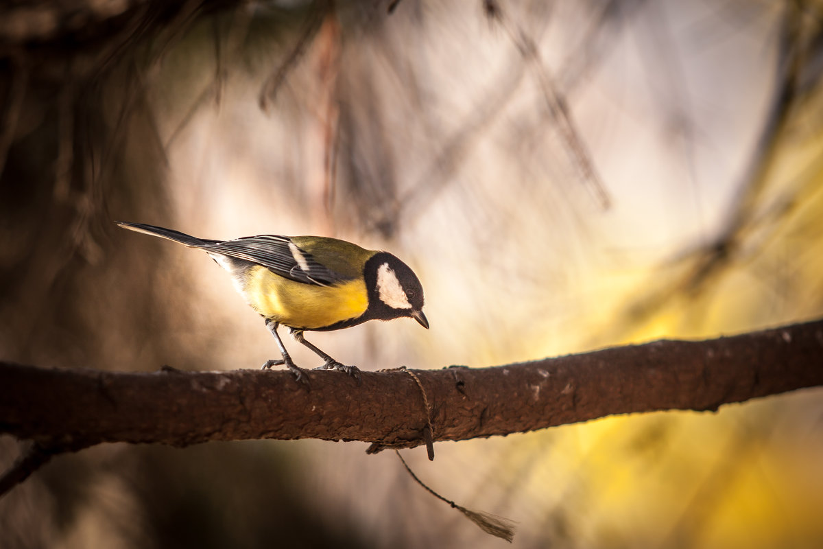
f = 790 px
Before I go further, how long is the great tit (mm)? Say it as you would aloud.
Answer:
one hundred thirty-two millimetres
